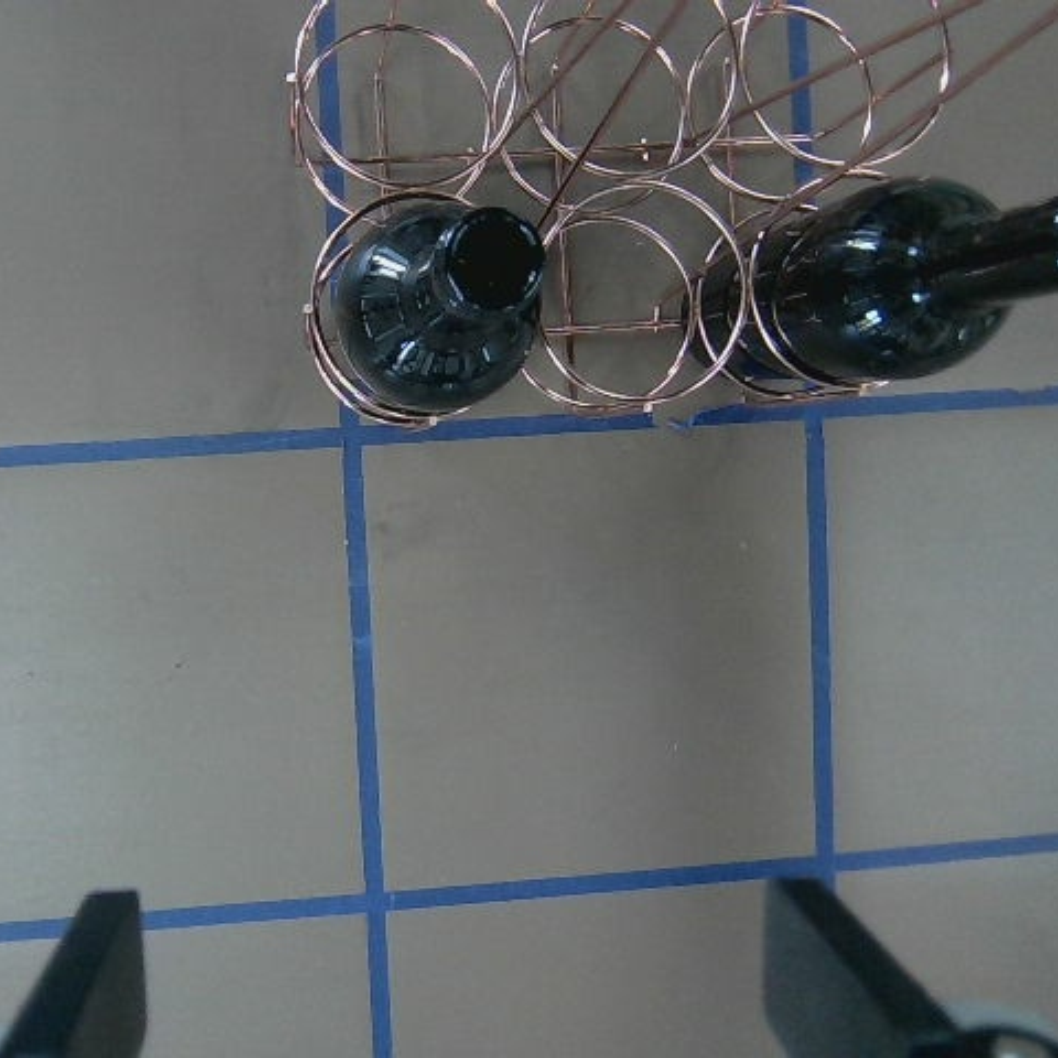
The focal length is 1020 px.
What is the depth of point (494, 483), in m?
0.519
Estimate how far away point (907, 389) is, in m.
0.530
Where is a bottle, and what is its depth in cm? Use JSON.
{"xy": [437, 292], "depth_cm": 26.4}
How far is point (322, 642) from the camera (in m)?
0.518
